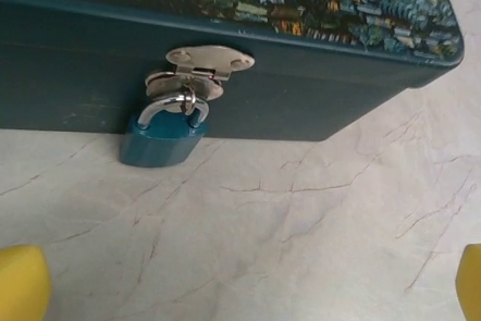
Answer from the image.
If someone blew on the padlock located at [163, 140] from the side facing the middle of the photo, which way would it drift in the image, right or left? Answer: left
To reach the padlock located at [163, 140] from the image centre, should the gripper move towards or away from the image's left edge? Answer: towards
